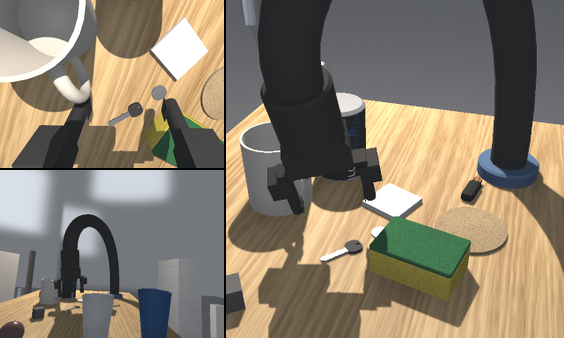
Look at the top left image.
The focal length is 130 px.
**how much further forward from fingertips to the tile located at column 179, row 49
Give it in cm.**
Approximately 6.4 cm.

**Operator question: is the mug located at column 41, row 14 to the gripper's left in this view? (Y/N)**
Y

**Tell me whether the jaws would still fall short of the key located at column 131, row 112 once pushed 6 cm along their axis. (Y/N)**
N

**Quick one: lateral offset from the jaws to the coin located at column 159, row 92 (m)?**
Close to 0.045 m right.

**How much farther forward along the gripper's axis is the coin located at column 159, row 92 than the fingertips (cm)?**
4.8 cm or so.

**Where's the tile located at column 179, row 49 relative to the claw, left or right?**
Going by the photo, right.

